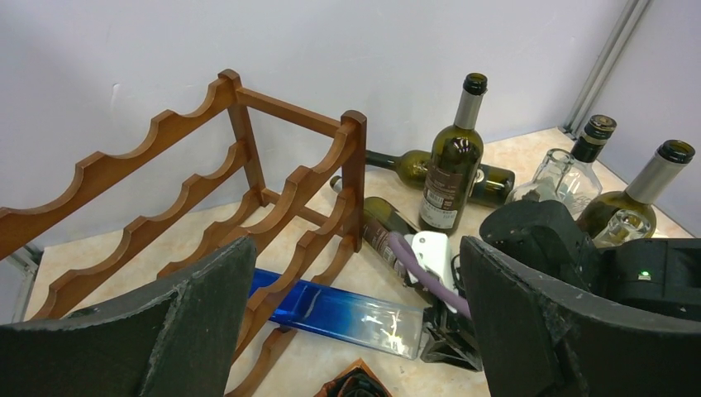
**Question:** How far is the dark wooden wine rack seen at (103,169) beyond where the jaws currently end, along the gripper axis?
**Answer:** About 0.192 metres.

**Question:** What forward distance along the approach axis separates the fingertips from the wine bottle seen at (459,146)?
**Answer:** Something like 0.302 metres.

**Question:** With respect to the gripper, is the wine bottle seen at (459,146) located on the left or on the right?
**Answer:** Hmm, right.

**Question:** How far do I shift left or right to line up with the dark wooden wine rack?
**Answer:** About 0.277 metres left, I think.

